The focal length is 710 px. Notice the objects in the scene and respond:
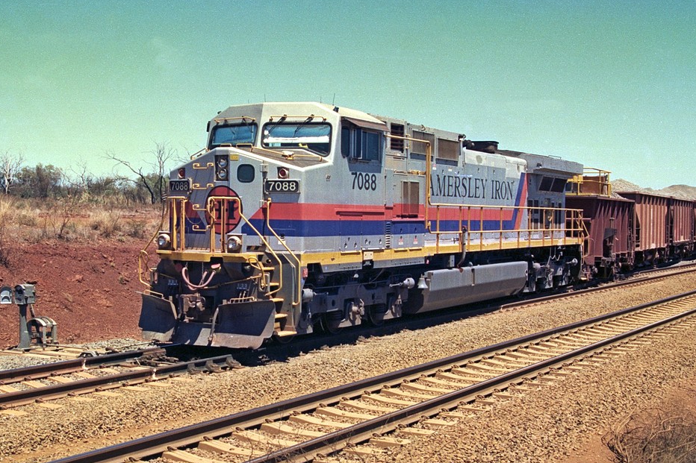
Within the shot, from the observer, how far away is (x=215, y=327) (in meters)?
10.8

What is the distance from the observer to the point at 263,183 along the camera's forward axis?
1121cm

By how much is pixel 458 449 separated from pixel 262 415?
2.21 meters

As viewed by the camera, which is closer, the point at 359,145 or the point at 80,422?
the point at 80,422

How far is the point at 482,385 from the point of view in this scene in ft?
31.1

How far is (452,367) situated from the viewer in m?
10.7

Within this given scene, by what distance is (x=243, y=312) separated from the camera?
10781mm

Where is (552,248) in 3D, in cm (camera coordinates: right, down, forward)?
(602, 51, 2095)

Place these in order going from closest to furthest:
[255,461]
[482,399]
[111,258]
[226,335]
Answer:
[255,461]
[482,399]
[226,335]
[111,258]

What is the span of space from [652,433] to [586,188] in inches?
751

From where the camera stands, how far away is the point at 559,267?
69.8ft

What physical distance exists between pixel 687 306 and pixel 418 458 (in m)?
13.9

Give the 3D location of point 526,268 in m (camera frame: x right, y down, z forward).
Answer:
(4.59, 0.95, 18.39)

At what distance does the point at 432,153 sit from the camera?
14873 millimetres

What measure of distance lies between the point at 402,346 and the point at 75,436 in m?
6.23

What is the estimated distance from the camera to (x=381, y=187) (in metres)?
13.1

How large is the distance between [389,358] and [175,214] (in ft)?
13.8

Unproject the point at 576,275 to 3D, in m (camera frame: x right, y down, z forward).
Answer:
(7.21, 1.39, 22.49)

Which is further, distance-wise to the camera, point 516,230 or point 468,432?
point 516,230

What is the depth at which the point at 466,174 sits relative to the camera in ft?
53.8

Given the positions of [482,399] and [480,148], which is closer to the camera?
[482,399]

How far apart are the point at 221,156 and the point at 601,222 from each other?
16299 mm

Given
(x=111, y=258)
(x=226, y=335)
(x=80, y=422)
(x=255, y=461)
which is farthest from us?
(x=111, y=258)
